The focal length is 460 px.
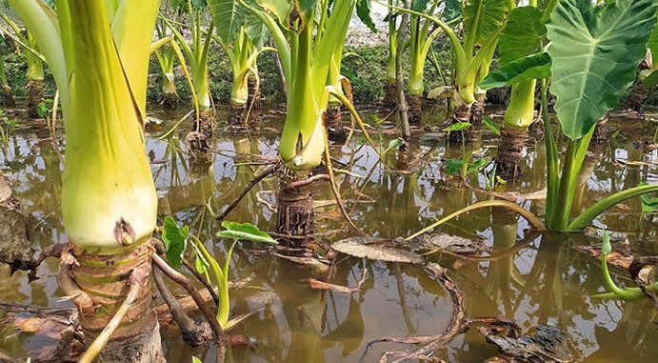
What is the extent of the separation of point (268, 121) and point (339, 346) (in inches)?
126

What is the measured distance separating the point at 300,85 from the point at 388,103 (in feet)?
11.2

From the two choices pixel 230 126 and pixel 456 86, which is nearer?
pixel 456 86

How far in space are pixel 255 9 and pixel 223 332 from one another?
1.11 m

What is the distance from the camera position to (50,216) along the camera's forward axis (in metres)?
1.71

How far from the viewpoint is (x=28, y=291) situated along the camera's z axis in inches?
47.2

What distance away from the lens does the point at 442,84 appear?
5.45m

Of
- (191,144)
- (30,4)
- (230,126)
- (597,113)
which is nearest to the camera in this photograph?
(30,4)

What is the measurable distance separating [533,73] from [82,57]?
3.95 feet

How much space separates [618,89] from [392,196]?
1099 mm

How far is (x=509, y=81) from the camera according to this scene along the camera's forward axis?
1364mm

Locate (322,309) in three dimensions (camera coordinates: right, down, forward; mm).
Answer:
(-17, 333, 1189)

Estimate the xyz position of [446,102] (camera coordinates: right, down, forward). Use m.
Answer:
(1.27, -0.86, 4.95)

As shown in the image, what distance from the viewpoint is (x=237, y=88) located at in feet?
11.3

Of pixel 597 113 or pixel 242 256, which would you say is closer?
pixel 597 113

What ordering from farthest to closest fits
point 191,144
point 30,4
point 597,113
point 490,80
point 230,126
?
1. point 230,126
2. point 191,144
3. point 490,80
4. point 597,113
5. point 30,4

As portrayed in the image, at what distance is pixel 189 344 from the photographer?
99cm

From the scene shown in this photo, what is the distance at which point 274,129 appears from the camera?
369cm

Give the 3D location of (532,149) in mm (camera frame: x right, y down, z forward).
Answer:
(1341, -213, 2996)

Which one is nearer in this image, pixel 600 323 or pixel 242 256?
pixel 600 323

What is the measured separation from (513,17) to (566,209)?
73 cm

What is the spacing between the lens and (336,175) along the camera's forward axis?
2367 millimetres

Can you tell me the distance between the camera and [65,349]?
0.87m
